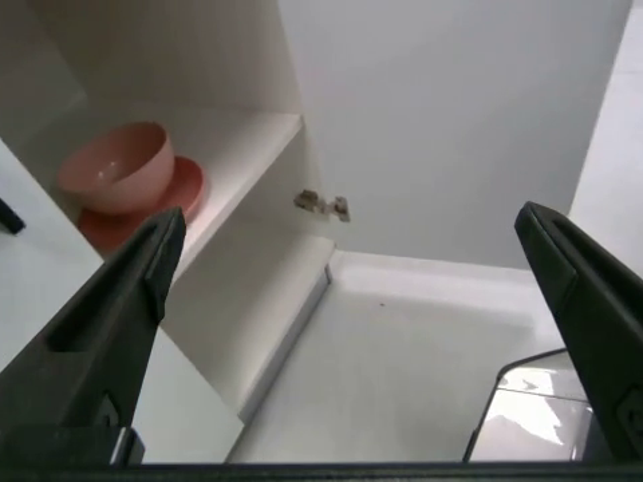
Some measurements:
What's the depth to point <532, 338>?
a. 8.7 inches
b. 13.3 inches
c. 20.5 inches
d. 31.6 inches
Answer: d.
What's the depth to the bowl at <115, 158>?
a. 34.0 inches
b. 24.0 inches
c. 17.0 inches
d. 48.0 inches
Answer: b.
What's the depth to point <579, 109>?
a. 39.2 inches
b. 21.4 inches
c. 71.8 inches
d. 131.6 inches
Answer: b.
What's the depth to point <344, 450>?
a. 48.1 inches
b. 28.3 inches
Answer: b.
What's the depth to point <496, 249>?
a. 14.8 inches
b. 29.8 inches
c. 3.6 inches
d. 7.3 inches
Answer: b.
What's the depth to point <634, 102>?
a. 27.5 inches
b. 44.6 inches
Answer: b.
